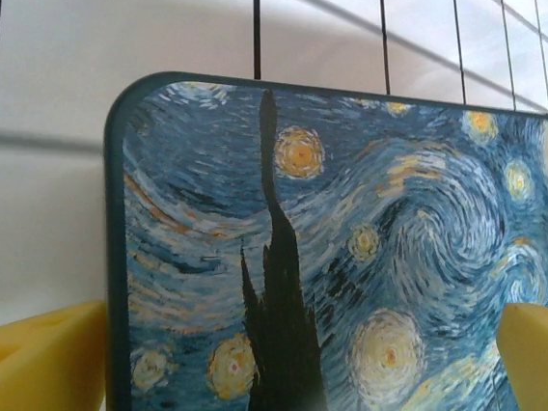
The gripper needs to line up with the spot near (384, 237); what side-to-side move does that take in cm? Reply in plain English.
The sideways correction needed to align the end effector with the spot near (384, 237) is 1.9 cm to the right.
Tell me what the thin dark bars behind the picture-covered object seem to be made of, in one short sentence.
They seem to be made of metal wire.
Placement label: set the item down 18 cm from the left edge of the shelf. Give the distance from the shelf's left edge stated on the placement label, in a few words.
18 cm
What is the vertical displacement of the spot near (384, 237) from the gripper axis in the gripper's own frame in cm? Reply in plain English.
The end-effector-frame vertical offset from the gripper line to the spot near (384, 237) comes out to 1.5 cm up.
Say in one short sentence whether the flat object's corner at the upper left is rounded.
Yes, that corner is rounded.
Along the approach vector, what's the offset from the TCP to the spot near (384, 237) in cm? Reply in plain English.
Looking down the gripper's axis, the fingertips are behind the spot near (384, 237) by 1.4 cm.
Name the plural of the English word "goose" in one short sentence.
The plural of "goose" is "geese".
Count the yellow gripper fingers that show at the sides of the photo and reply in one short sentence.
There are two yellow gripper fingers in view.
